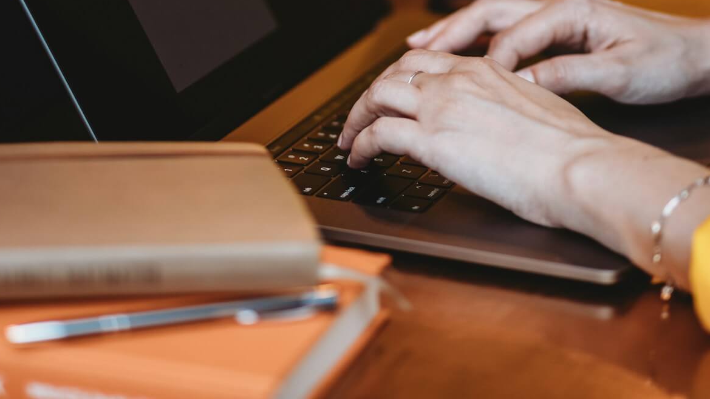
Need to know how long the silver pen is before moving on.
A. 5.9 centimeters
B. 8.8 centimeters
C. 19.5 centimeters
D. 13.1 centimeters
D
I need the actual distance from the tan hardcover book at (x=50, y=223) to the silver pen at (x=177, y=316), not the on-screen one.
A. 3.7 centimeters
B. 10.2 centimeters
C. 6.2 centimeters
C
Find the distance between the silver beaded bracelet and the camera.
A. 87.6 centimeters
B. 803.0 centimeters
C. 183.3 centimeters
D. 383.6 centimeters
A
